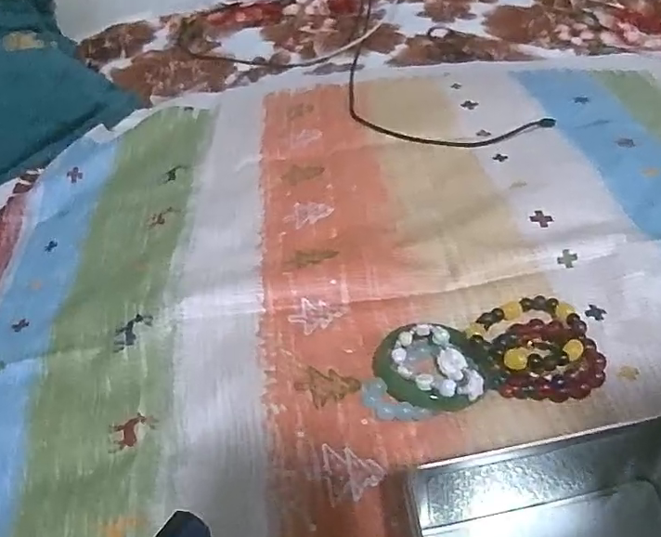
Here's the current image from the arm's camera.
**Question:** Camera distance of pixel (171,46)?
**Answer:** Depth: 89.2 cm.

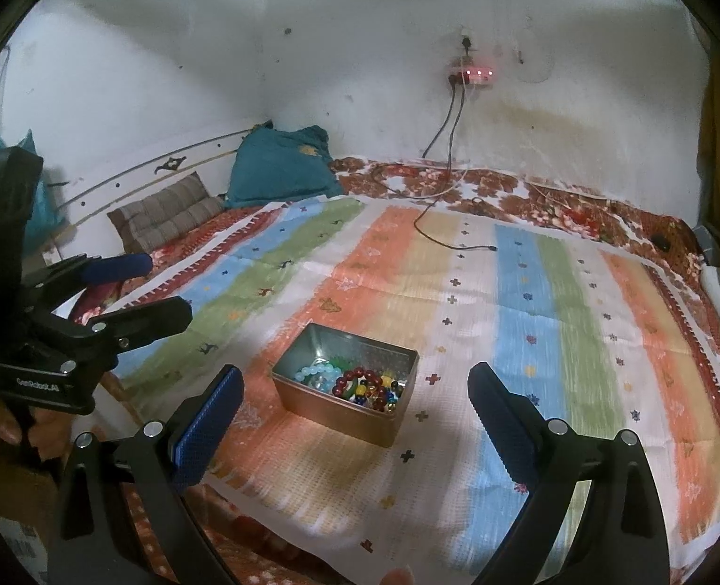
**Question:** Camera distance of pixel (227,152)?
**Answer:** Depth: 105.8 cm.

